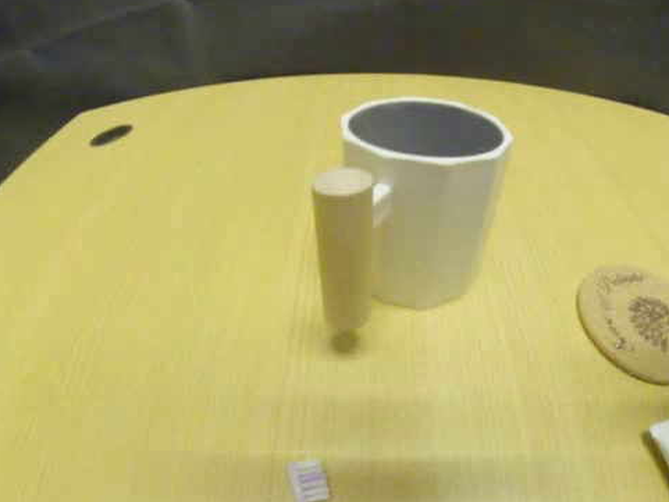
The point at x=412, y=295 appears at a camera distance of 24.3 centimetres.
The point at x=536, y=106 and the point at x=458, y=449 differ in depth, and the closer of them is the point at x=458, y=449.
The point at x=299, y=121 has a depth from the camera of 47.1 centimetres.
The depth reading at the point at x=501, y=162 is 19.2 centimetres.
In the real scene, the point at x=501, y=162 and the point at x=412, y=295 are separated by 9.8 centimetres, point to point.
